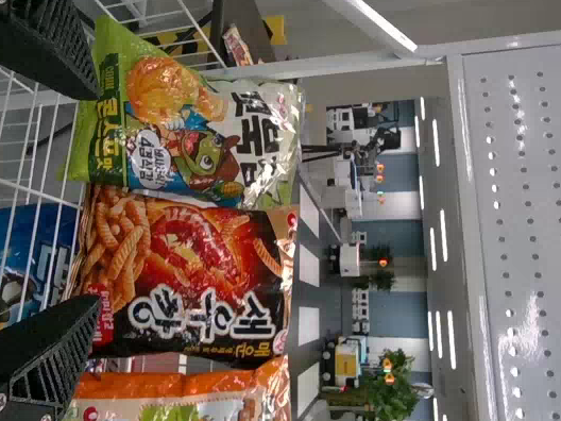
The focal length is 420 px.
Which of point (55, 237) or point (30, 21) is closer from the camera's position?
point (30, 21)

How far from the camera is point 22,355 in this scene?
0.366ft

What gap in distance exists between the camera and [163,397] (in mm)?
333

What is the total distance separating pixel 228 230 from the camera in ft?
1.28

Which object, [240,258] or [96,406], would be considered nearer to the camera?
[96,406]

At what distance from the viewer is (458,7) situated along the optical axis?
1.78 m

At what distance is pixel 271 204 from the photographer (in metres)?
0.45

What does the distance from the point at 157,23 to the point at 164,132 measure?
199.4 centimetres

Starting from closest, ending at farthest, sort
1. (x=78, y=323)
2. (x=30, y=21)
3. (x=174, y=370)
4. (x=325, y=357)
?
1. (x=30, y=21)
2. (x=78, y=323)
3. (x=174, y=370)
4. (x=325, y=357)

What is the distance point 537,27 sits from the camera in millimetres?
1839

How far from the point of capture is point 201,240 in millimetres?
381

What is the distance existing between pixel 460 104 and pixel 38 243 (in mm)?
451

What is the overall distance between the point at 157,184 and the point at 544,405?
38.0 centimetres

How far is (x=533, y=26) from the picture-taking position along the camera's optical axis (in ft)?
6.02

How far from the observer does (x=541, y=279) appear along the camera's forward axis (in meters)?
0.37

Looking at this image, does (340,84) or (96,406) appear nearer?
(96,406)

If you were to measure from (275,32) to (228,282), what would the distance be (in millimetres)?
1723

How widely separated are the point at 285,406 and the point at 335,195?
22.614 feet

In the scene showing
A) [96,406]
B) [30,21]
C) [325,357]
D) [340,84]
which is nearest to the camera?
[30,21]

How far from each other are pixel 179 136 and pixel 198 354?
0.666 feet

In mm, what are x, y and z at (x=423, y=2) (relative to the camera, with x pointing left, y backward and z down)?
(-610, -1773, -891)

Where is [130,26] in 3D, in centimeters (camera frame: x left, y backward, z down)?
(77.1, -207.4, -94.8)

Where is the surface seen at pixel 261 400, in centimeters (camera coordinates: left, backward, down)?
(1.7, -37.8, 17.0)
